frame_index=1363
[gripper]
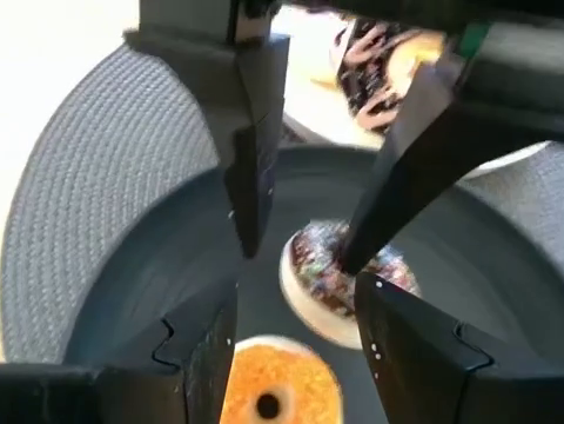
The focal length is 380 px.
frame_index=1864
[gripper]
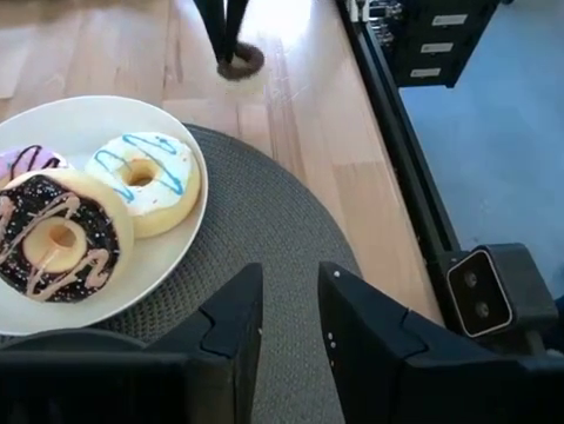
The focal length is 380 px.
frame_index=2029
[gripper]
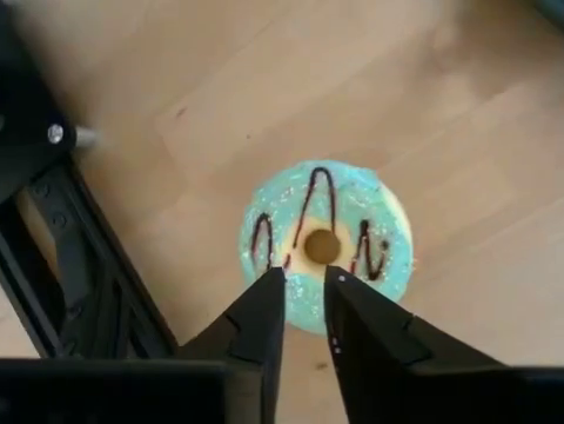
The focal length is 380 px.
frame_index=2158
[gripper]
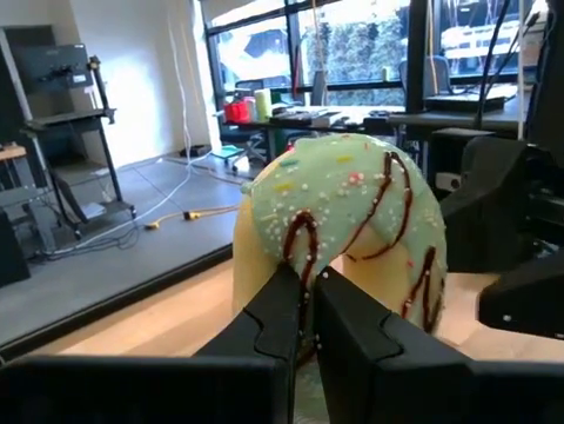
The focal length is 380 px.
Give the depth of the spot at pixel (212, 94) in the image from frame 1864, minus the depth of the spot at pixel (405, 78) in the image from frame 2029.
6.4in
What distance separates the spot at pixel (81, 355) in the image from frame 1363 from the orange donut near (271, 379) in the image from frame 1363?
Around 2.7in
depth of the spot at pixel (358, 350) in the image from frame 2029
Around 2.9in
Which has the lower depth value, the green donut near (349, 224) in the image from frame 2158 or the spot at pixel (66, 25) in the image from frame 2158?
The green donut near (349, 224) in the image from frame 2158
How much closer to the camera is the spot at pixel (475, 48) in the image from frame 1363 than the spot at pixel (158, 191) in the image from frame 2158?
180.9in
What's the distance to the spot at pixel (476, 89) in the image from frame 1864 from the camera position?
Around 64.1in
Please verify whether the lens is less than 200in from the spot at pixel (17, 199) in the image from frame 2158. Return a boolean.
True
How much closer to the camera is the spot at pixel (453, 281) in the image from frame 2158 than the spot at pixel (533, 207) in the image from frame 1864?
28.8in
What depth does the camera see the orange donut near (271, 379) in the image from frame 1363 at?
Around 5.0in
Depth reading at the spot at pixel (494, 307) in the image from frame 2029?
Around 7.6in
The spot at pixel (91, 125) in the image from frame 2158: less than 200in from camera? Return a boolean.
True
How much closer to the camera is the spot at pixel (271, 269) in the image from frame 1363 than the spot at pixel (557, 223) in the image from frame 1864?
43.5in
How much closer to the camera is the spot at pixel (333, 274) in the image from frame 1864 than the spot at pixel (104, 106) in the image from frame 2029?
4.9in
